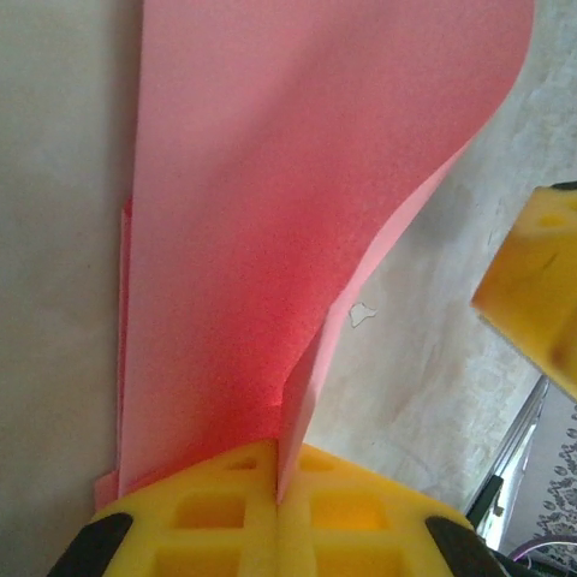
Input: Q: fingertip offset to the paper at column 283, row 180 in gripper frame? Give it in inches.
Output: right: 0, up: 2, forward: 1
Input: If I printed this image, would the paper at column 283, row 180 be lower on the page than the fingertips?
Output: no
